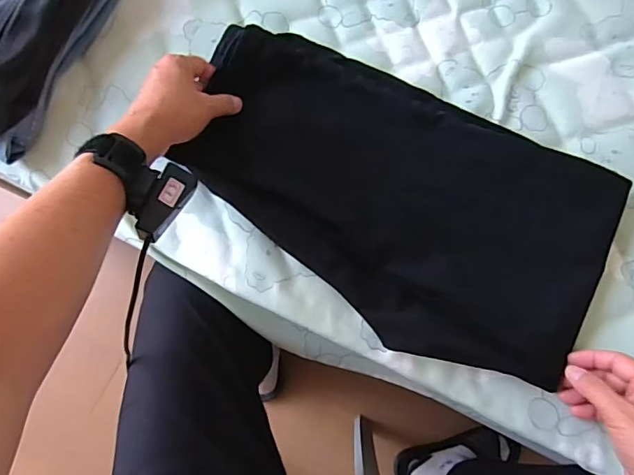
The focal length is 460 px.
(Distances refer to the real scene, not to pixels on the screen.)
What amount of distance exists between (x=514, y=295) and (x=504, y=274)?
0.080 feet

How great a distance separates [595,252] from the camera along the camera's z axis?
0.50 meters

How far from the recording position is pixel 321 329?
52.2cm

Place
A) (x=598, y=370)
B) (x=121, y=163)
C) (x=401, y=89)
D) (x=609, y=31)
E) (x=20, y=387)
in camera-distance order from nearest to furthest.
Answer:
(x=20, y=387)
(x=121, y=163)
(x=598, y=370)
(x=401, y=89)
(x=609, y=31)

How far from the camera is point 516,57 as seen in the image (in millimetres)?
585

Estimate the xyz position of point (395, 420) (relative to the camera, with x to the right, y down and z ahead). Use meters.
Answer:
(0.170, 0.396, 0.990)

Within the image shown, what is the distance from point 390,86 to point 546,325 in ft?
1.04

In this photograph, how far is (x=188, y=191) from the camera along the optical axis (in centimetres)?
42.5

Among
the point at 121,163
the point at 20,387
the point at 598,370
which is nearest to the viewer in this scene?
the point at 20,387

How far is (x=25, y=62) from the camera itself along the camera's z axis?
52.8 centimetres

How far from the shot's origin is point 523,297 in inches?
19.42

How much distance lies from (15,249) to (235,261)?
253 mm

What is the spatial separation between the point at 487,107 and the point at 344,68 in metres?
0.19

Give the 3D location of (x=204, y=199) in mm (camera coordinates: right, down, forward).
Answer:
(-133, -45, 550)

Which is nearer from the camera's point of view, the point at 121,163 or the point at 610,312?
the point at 121,163

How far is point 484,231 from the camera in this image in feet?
1.68

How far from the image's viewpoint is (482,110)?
0.57 metres

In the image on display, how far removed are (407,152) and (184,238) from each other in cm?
27.6

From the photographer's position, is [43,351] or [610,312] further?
[610,312]

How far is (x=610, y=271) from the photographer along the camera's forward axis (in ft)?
1.70

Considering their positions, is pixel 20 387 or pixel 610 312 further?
pixel 610 312

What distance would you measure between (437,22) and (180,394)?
0.56m

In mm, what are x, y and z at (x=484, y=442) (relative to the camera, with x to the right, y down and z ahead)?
(353, 433, 962)
